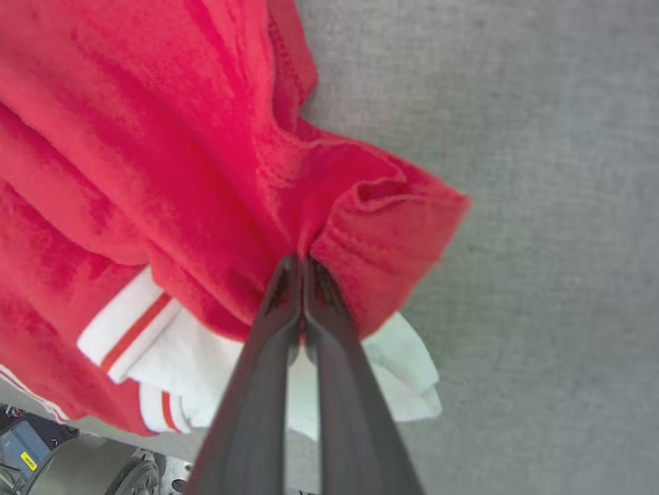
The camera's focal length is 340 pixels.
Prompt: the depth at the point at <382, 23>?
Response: 106 millimeters

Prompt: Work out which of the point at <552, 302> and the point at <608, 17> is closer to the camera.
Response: the point at <608, 17>

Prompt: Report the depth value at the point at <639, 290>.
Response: 123 millimeters

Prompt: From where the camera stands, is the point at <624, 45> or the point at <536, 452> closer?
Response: the point at <624, 45>

